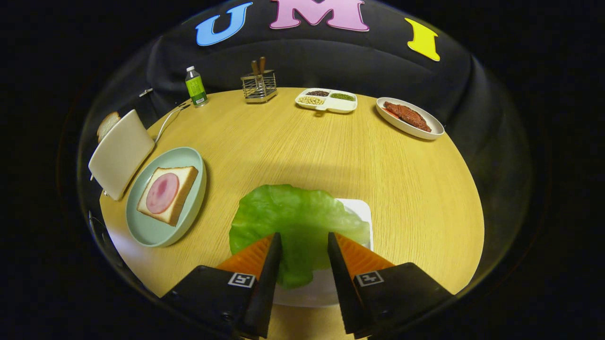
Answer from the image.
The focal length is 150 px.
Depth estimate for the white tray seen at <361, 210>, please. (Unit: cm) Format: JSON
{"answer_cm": 16.9}
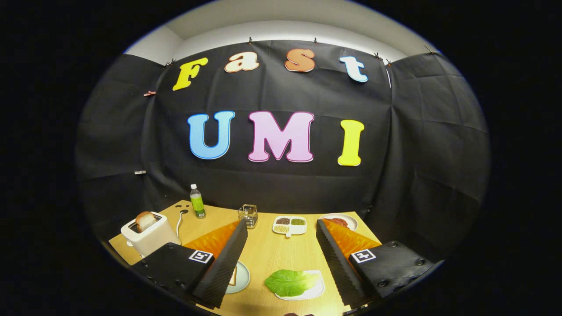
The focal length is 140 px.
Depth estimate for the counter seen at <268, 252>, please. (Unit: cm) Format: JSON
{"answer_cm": 43.4}
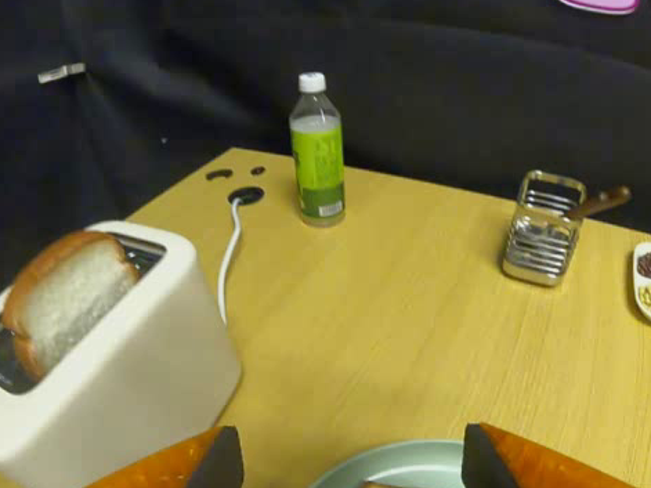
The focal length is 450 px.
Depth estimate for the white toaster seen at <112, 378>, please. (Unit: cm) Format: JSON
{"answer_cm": 21.7}
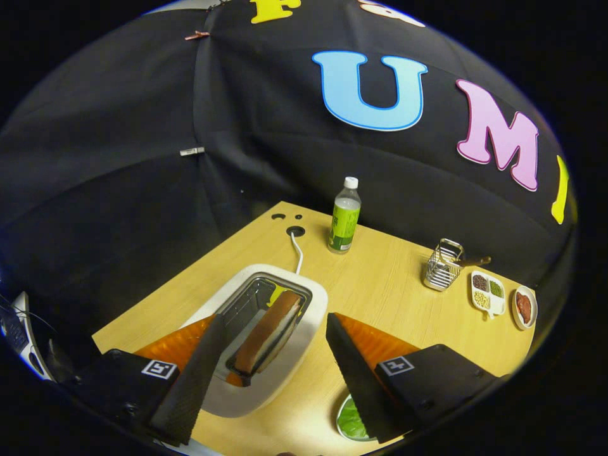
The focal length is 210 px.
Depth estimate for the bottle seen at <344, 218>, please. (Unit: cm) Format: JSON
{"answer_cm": 47.9}
